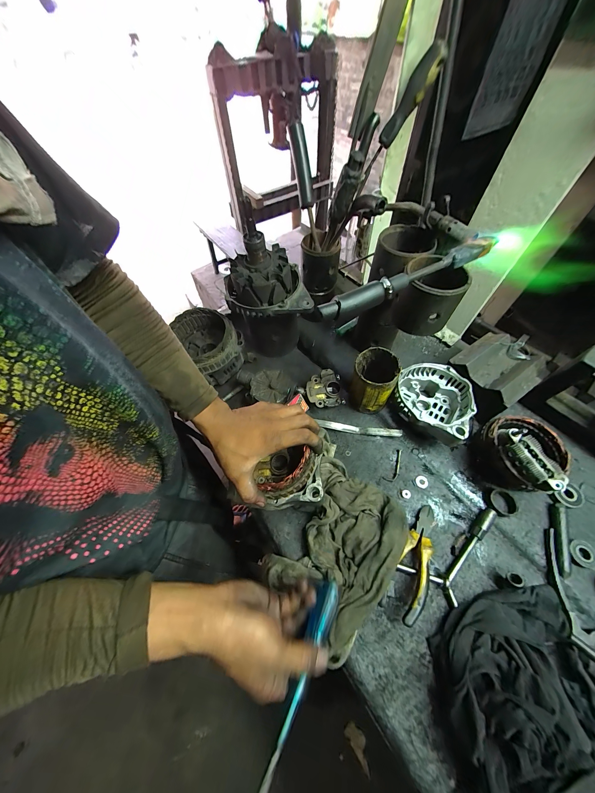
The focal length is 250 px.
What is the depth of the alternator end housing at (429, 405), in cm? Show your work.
Opposite edges: (394, 404), (475, 404)
Actual size across the line of sight: about 14.9 cm
Size in the image = 475 - 394 = 81 px
Depth = focal length * actual size / size in the image = 250 * 14.9 / 81 = 46.0 cm
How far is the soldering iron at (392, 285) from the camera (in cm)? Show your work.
Opposite edges: (316, 320), (493, 237)
Actual size across the line of sight: about 25.6 cm
Size in the image = sqrt((493 - 316)^2 + (320 - 237)^2) = 195 px
Depth = focal length * actual size / size in the image = 250 * 25.6 / 195 = 32.8 cm
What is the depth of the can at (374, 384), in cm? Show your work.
Opposite edges: (374, 347), (374, 413)
Actual size across the line of sight: about 12.2 cm
Size in the image = 413 - 347 = 66 px
Depth = focal length * actual size / size in the image = 250 * 12.2 / 66 = 46.2 cm
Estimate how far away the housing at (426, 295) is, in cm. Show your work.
Opposite edges: (436, 255), (402, 331)
Actual size across the line of sight: about 12.5 cm
Size in the image = sqrt((436 - 402)^2 + (331 - 255)^2) = 83 px
Depth = focal length * actual size / size in the image = 250 * 12.5 / 83 = 37.7 cm
